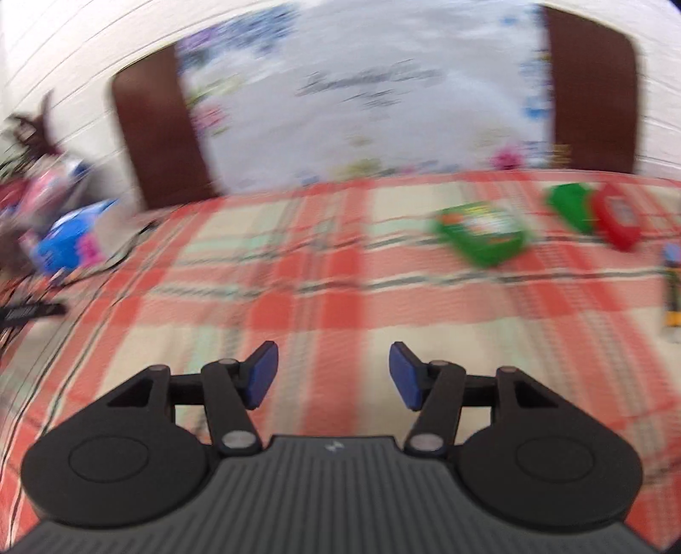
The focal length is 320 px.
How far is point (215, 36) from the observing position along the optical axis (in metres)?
0.291

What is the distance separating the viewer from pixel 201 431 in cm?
14.5

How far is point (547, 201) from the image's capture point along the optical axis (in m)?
0.254

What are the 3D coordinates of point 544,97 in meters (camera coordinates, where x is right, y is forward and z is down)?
(0.267, 0.286, -0.222)

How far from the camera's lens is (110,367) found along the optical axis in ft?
0.609

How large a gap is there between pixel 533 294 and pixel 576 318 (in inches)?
1.40

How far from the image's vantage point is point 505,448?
4.9cm

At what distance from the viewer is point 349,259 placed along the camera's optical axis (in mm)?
238

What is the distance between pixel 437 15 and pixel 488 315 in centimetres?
32.8

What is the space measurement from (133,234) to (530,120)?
1.756 feet

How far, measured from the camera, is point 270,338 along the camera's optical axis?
0.631ft

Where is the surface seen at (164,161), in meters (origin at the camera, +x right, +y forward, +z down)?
(-0.245, 0.401, -0.166)

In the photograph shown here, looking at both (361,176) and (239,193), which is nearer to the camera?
(361,176)

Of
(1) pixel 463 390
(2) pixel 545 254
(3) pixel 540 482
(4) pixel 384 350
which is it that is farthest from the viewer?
(2) pixel 545 254

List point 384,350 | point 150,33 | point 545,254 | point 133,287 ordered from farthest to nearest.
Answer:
point 150,33
point 133,287
point 545,254
point 384,350

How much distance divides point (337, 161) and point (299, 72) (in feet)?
0.404

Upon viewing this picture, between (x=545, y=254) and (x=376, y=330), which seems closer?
(x=376, y=330)

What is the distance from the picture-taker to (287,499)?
42mm

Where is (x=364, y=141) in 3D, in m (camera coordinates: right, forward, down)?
(0.039, 0.362, -0.161)

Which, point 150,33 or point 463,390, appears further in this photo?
point 150,33

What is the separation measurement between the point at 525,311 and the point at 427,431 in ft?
0.477

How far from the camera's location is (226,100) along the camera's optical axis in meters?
0.340

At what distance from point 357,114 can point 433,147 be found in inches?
3.95
